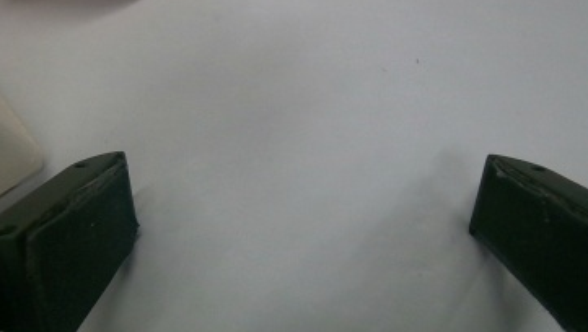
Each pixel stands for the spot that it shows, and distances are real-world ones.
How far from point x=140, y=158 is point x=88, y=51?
Roughly 4.8 cm in a straight line.
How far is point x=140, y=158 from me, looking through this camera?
Its depth is about 10.4 cm.
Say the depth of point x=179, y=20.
I'd estimate 12.8 cm.
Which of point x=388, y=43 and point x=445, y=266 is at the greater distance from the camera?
point x=388, y=43
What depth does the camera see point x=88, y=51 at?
That's 11.9 cm.
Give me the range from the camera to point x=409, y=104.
It's about 11.8 cm away.
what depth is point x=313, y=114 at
11.4 cm from the camera.
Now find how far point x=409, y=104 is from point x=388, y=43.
Best guess: 2.7 cm.
